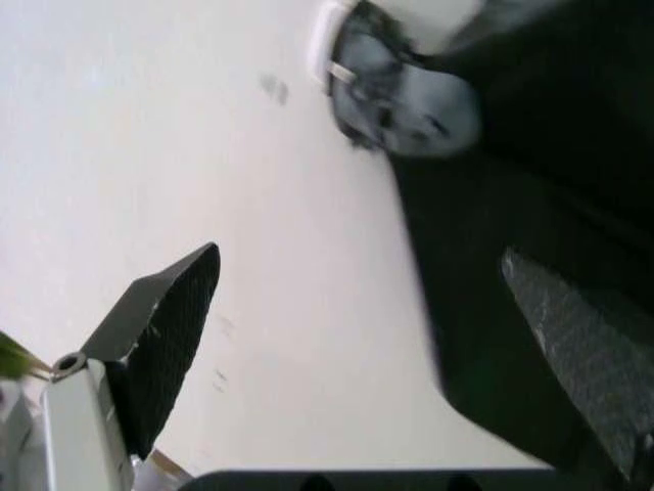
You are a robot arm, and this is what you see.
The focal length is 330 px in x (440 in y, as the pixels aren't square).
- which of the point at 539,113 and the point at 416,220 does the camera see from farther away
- the point at 416,220
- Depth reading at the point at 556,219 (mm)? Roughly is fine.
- 246 mm
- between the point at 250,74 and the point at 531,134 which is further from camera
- the point at 250,74
